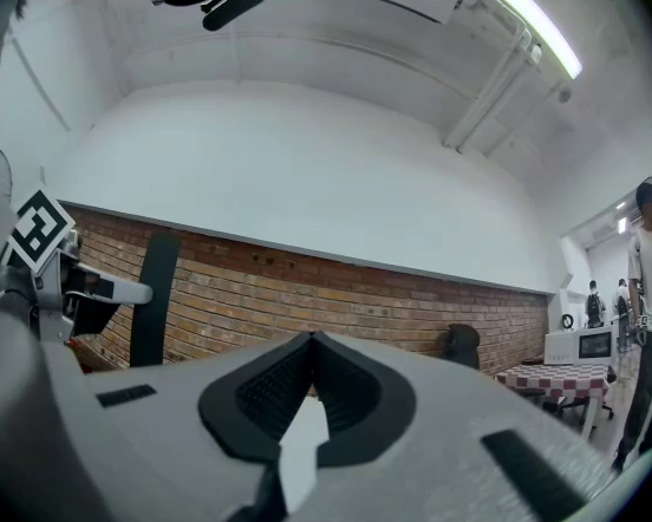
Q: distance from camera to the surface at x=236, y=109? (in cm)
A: 102.4 cm
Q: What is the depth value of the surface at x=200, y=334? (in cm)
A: 71.0 cm
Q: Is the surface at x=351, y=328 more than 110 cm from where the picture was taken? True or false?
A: false
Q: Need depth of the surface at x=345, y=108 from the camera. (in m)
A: 1.253 m
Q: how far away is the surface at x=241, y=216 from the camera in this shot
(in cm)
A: 79.1 cm
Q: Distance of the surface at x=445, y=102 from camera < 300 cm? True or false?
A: true
